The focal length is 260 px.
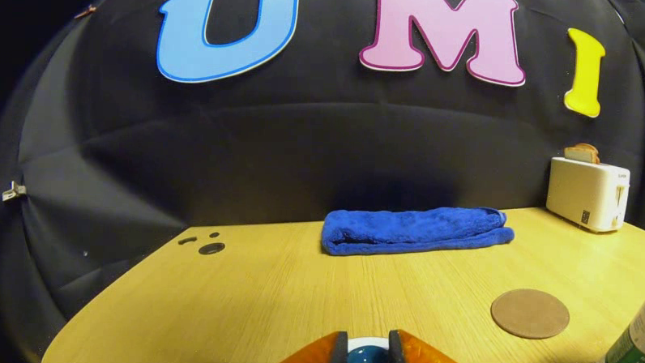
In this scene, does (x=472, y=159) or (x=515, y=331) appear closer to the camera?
(x=515, y=331)

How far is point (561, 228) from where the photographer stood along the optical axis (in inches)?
15.52

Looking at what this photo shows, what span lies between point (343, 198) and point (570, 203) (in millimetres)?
548

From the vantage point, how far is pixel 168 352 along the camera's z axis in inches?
7.21

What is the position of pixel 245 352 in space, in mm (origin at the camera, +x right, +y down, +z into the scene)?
(-85, 180, 195)

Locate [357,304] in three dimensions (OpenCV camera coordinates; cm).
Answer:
(3.7, 16.1, 27.3)

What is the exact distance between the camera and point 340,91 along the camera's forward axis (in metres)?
0.47

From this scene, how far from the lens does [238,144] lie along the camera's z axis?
20.19 inches

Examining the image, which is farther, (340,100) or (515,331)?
(340,100)

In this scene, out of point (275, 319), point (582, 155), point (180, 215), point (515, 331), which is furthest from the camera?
point (180, 215)

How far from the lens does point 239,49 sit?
0.42 meters

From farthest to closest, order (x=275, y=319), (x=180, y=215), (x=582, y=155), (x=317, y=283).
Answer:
(x=180, y=215) → (x=582, y=155) → (x=317, y=283) → (x=275, y=319)

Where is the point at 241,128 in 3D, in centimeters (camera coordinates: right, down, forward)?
(-16.3, -12.2, 49.7)

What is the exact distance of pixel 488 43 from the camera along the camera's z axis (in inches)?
15.25

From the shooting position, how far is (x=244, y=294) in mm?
316

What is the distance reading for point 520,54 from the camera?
38.6 cm

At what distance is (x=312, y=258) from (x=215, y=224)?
308mm

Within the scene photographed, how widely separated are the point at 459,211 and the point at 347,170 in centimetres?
26.6

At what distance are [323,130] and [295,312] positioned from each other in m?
0.36

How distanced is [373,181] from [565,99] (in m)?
0.56

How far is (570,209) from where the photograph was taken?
0.41 meters

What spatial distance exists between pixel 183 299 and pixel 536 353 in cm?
42.8
